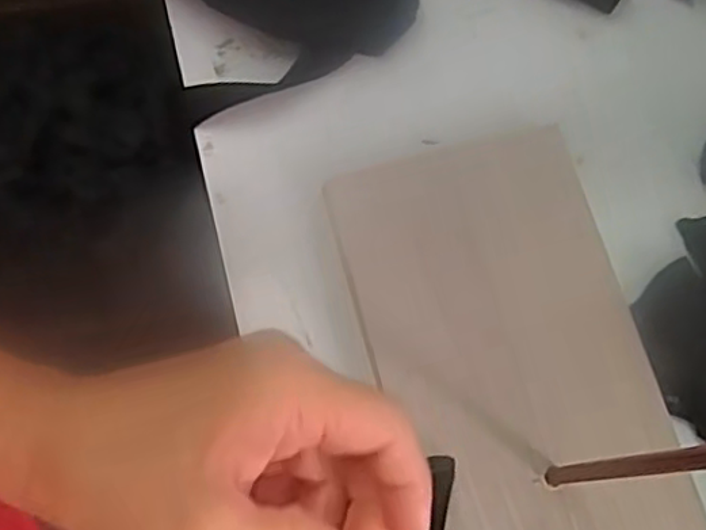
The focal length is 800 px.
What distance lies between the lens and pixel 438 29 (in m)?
0.425

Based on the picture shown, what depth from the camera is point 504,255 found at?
383 mm

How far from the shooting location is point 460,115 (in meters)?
0.409

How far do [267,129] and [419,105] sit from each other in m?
0.079

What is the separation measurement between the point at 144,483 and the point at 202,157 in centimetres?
22.5

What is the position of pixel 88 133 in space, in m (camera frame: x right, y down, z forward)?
(-0.277, -0.138, 0.824)

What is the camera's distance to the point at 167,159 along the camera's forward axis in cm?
81.3

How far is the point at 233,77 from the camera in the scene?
0.407 meters

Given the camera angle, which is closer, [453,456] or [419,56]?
[453,456]

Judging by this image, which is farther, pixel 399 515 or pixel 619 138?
pixel 619 138

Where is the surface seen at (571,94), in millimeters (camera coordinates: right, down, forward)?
(114, -89, 421)

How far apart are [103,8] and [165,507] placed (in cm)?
82.2

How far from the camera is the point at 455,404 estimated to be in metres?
0.347

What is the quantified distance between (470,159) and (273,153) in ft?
0.317

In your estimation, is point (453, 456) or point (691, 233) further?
point (691, 233)

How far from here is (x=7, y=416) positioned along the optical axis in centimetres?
21.6

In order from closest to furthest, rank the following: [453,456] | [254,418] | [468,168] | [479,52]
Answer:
[254,418], [453,456], [468,168], [479,52]

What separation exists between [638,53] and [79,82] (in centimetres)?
66.5

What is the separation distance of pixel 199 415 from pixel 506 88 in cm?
27.5

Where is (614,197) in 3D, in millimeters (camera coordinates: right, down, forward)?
(131, -34, 406)

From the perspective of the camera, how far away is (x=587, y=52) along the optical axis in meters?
0.429

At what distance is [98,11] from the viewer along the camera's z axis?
89.8 cm

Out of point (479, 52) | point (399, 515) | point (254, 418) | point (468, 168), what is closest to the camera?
point (254, 418)
